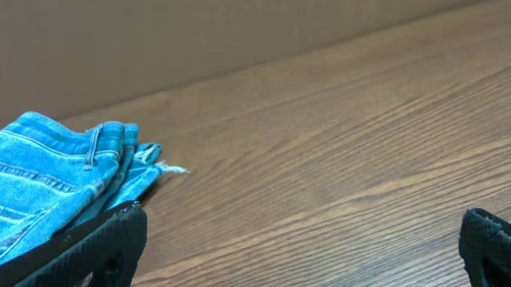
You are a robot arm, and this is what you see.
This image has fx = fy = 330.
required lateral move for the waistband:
left
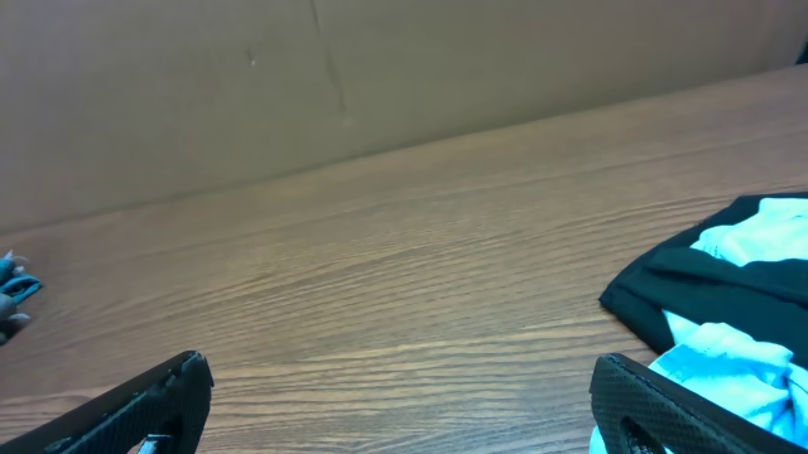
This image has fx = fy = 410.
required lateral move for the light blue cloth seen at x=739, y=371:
right
